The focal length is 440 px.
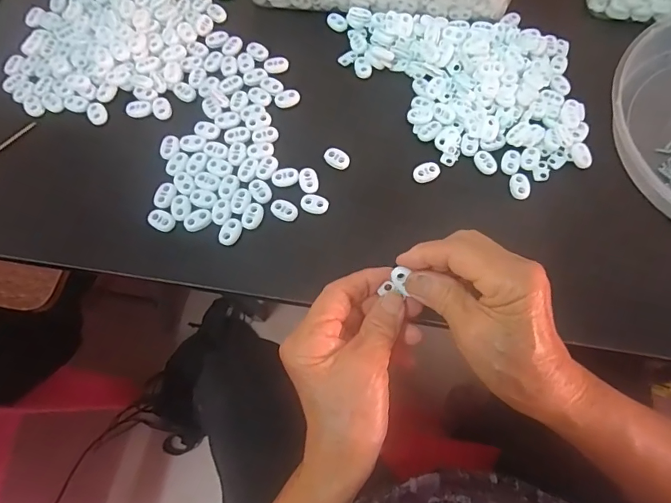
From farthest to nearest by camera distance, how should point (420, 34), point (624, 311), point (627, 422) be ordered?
point (420, 34), point (624, 311), point (627, 422)

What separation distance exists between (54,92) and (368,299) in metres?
0.356

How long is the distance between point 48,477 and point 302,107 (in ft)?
2.866

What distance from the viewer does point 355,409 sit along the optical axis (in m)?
0.241

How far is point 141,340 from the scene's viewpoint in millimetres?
1016

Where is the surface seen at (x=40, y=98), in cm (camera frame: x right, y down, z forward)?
(-26.5, -14.0, 42.3)

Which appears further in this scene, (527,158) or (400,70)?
(400,70)

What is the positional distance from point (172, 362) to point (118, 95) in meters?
0.755

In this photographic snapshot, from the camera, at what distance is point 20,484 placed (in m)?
0.817

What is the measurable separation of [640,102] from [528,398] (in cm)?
30.8

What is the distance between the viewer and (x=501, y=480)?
1.274 feet

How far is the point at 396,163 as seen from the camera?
372 mm

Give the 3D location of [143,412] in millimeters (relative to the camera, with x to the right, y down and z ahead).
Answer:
(-419, 358, 1018)

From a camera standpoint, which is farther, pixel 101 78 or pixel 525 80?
pixel 101 78

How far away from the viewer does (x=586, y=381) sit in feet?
0.779

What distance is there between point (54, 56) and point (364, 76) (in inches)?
11.51

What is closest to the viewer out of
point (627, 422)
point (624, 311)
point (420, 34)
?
point (627, 422)

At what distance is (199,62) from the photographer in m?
0.421

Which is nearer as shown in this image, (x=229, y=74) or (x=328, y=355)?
(x=328, y=355)

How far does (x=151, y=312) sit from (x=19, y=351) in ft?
0.953

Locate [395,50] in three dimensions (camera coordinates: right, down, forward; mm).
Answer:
(57, -187, 401)

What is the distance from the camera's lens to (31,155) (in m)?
0.418

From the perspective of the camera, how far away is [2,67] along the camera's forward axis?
0.433m
